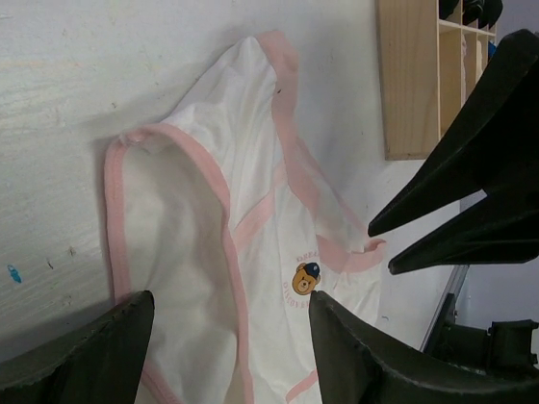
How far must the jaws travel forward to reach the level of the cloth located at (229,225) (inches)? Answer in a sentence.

Only counting the approach direction, the cloth located at (229,225) is forward of the fingertip plane by 1.6 inches.

